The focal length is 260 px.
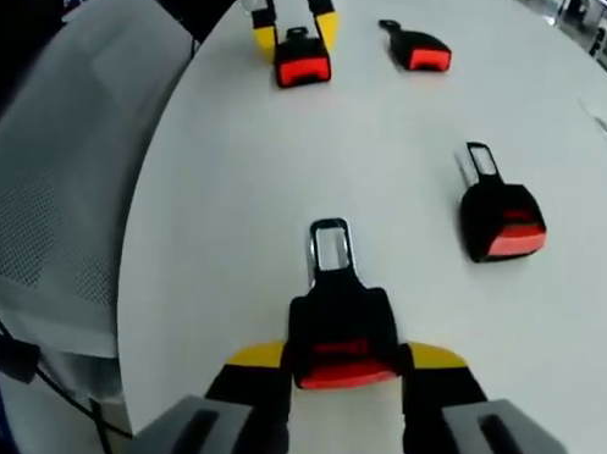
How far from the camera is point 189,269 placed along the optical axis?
6.05 inches

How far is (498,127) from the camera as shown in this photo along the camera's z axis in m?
0.170

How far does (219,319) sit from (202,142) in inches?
5.69

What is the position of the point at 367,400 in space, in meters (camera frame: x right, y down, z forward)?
(0.030, 0.090, 0.108)

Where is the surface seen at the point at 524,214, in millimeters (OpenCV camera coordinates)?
(125, -8, 107)

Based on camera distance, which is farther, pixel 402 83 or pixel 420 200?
pixel 402 83

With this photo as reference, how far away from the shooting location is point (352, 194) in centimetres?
15.9

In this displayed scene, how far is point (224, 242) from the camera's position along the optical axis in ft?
0.518

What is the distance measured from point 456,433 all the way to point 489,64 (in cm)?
37.5

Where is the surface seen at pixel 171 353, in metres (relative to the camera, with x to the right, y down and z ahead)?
(-0.085, 0.077, 0.132)

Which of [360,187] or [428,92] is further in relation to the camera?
[428,92]

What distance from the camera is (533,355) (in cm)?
9.6

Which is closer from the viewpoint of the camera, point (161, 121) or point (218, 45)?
point (161, 121)

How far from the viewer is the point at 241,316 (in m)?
0.137

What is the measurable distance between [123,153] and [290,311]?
0.768 feet

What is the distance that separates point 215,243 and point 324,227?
0.228 feet

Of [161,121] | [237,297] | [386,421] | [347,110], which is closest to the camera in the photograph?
[386,421]

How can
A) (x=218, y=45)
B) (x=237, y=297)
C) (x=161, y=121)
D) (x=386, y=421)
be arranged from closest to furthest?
(x=386, y=421), (x=237, y=297), (x=161, y=121), (x=218, y=45)

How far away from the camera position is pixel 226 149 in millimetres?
192

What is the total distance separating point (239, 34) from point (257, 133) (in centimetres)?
25.2

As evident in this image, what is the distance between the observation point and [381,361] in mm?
99

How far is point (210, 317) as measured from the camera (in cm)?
13.9
